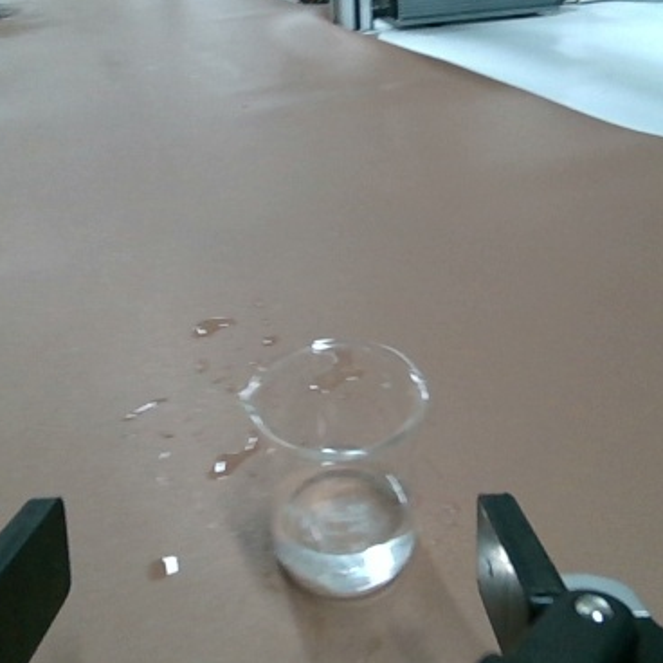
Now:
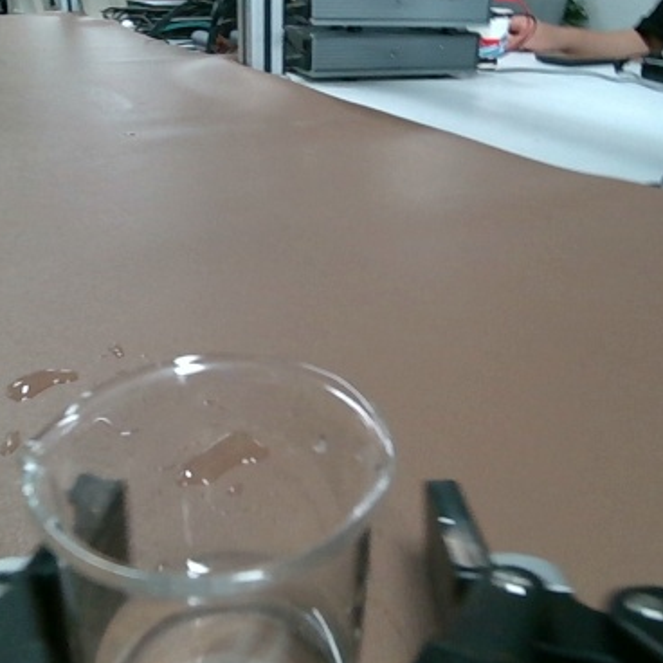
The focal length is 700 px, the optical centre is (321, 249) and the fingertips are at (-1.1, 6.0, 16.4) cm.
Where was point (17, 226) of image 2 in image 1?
[167, 200]
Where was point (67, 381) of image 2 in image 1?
[228, 325]
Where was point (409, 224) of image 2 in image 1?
[477, 189]
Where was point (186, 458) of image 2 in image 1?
[314, 376]
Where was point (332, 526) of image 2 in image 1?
[396, 429]
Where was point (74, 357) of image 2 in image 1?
[230, 308]
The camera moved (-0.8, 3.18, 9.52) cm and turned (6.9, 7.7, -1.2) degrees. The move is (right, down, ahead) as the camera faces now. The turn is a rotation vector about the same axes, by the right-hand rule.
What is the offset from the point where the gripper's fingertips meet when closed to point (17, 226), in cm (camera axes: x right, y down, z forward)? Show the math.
Same point in image 1: (167, 200)
Lens distortion: small
Corrected for the turn = (167, 200) rotated by (-6.9, -7.7, 1.2) degrees = (65, 280)
Disparity in y = 280 − 226 = 54 px
Pixels from centre = 280 − 249 = 31 px
Depth = (focal length × move down − pixels from centre × move ahead) ÷ disparity = (700 × 3.18 − 31 × 9.52) ÷ 54 = (2226 − 295.12) ÷ 54 = 1930.88 ÷ 54 = 35.8 cm
Right of the camera = (x − centre x) × depth ÷ focal length = (17 − 321) × 35.8 ÷ 700 = -15.5 cm
Down from the camera = (y − centre y) × depth ÷ focal length = (226 − 249) × 35.8 ÷ 700 = -1.2 cm
From the fingertips = (right, down, depth) − fingertips = (-15.5, -1.2, 35.8) − (-1.1, 6.0, 16.4) = (-14.4, -7.2, 19.4) cm
Between the fingers? no
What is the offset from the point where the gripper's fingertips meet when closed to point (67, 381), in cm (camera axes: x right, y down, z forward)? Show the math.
Same point in image 1: (228, 325)
Lens distortion: small
Corrected for the turn = (228, 325) rotated by (-6.9, -7.7, 1.2) degrees = (124, 412)
Disparity in x = 124 − 67 = 57 px
Pixels from centre = 124 − 321 = -197 px
Depth = (focal length × move right − pixels from centre × move ahead) ÷ disparity = (700 × (-0.8) − (-197) × 9.52) ÷ 57 = (-560 − (-1875.44)) ÷ 57 = 1315.44 ÷ 57 = 23.1 cm
Right of the camera = (x − centre x) × depth ÷ focal length = (67 − 321) × 23.1 ÷ 700 = -8.4 cm
Down from the camera = (y − centre y) × depth ÷ focal length = (381 − 249) × 23.1 ÷ 700 = 4.4 cm
From the fingertips = (right, down, depth) − fingertips = (-8.4, 4.4, 23.1) − (-1.1, 6.0, 16.4) = (-7.3, -1.6, 6.7) cm
Between the fingers? no
